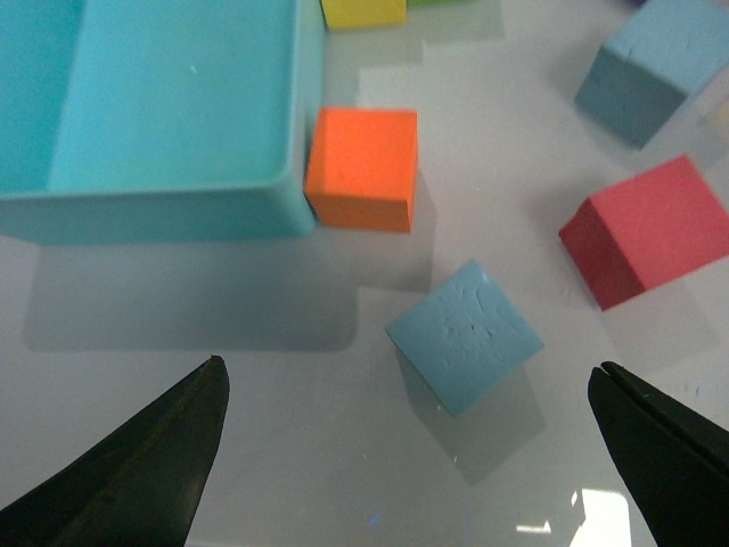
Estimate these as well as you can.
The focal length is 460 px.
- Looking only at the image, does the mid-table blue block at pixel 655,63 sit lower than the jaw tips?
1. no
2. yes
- 1. no
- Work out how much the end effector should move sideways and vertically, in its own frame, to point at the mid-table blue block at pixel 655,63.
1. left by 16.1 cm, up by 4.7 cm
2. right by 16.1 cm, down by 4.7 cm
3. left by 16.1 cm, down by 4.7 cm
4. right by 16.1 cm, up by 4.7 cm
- 4. right by 16.1 cm, up by 4.7 cm
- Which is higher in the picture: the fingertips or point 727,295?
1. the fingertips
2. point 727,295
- 2. point 727,295
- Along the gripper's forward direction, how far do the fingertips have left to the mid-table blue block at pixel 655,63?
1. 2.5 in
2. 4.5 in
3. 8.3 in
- 3. 8.3 in
